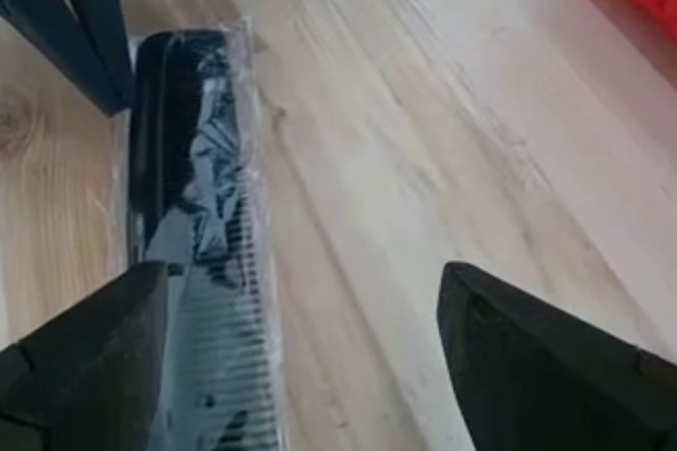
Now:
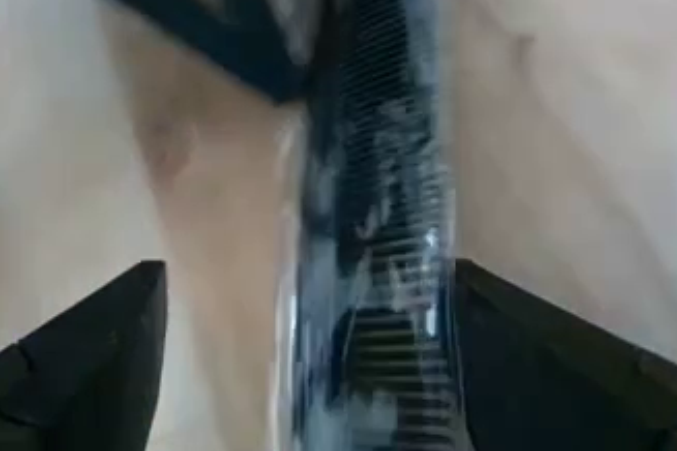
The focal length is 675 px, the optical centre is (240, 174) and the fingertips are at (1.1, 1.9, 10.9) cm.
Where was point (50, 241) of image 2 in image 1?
out of view
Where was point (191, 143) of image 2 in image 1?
[33, 136]
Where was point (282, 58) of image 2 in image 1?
[123, 82]
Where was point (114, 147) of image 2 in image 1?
out of view
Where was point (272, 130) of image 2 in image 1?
[104, 133]
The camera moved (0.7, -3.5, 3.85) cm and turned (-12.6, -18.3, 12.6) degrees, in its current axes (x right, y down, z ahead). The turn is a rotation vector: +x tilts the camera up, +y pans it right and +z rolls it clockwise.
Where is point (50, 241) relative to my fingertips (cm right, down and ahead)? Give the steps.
In image 1: out of view, so can't triangulate
Depth by eye ≈ 14.2 cm
Right of the camera = (x − centre x) × depth ÷ focal length = (50 − 240) × 14.2 ÷ 675 = -4.0 cm
Down from the camera = (y − centre y) × depth ÷ focal length = (241 − 174) × 14.2 ÷ 675 = 1.4 cm
From the fingertips = (right, down, depth) − fingertips = (-4.0, 1.4, 14.2) − (1.1, 1.9, 10.9) = (-5.1, -0.5, 3.3) cm
Between the fingers? no
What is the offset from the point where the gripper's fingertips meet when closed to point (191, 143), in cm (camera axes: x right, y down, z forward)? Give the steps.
In image 1: (33, 136)
Lens distortion: small
Corrected for the turn = (33, 136) rotated by (12.6, 18.3, -12.6) degrees = (232, 11)
Shift in y = 11 − 143 = -132 px
Pixels from centre = 11 − 174 = -163 px
Depth = (focal length × move down − pixels from centre × move ahead) ÷ shift = (675 × (-3.5) − (-163) × 3.85) ÷ (-132) = (-2362.5 − (-627.55)) ÷ (-132) = -1734.95 ÷ (-132) = 13.1 cm
Right of the camera = (x − centre x) × depth ÷ focal length = (191 − 240) × 13.1 ÷ 675 = -1.0 cm
Down from the camera = (y − centre y) × depth ÷ focal length = (143 − 174) × 13.1 ÷ 675 = -0.6 cm
From the fingertips = (right, down, depth) − fingertips = (-1.0, -0.6, 13.1) − (1.1, 1.9, 10.9) = (-2.1, -2.5, 2.2) cm
Between the fingers? no
